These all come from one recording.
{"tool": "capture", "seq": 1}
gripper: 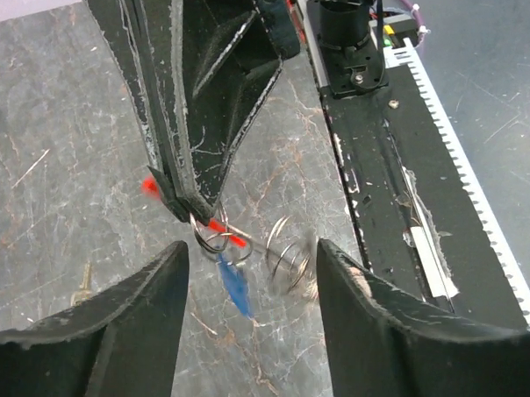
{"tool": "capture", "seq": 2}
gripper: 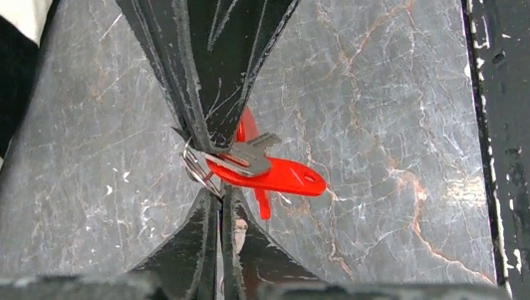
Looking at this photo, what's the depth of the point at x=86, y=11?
22.4 inches.
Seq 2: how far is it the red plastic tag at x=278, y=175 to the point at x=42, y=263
15.8 inches.
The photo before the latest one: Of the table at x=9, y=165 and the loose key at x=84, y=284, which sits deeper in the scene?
The table.
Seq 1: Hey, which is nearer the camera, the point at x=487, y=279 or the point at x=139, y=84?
The point at x=139, y=84.
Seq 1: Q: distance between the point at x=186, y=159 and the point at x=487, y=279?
12.9 inches.
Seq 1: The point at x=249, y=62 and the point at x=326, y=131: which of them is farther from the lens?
The point at x=326, y=131.
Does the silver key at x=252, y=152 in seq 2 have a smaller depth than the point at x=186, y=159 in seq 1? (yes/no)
No.
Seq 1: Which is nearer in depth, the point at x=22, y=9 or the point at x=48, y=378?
The point at x=48, y=378.
